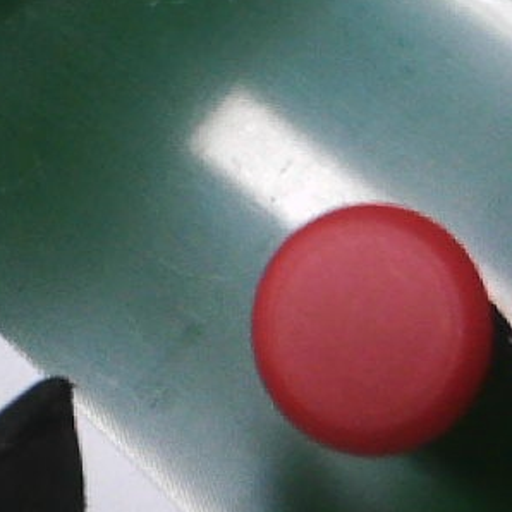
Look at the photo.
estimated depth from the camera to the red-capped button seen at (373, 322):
12 centimetres
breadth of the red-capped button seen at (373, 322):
3 centimetres
